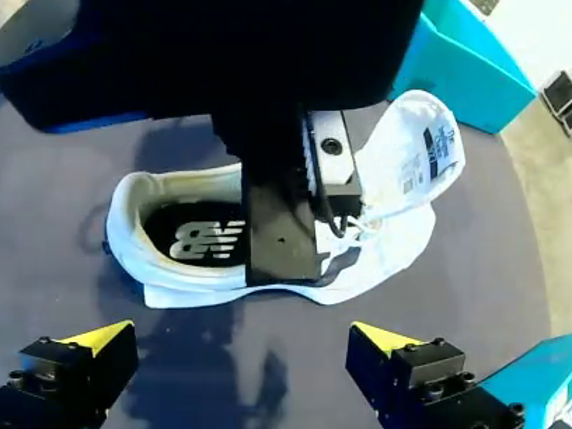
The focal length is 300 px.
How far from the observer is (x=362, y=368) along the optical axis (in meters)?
0.100

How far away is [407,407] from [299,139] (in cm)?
8.1

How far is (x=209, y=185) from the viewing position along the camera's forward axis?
0.652 feet

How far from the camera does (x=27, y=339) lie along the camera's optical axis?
169 millimetres

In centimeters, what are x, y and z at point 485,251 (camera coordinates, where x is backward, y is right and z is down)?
(-35.2, 29.0, 5.0)

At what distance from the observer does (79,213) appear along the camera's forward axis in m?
0.229

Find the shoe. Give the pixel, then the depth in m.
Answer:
(175, 275), 0.163 m

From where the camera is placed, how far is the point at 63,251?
211 mm

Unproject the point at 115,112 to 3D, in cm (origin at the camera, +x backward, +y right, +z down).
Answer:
(-5.9, -4.0, -2.5)

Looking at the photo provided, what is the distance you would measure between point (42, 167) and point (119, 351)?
271 millimetres

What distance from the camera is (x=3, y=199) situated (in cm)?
20.5

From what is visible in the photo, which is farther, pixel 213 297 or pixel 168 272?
pixel 213 297

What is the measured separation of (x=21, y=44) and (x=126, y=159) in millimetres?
247

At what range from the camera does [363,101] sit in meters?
0.064

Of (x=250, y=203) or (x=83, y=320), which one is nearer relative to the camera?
(x=250, y=203)

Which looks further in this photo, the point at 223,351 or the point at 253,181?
the point at 223,351

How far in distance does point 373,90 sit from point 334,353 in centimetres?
24.2

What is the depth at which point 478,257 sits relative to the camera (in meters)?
0.343

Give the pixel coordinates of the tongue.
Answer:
[424,149]
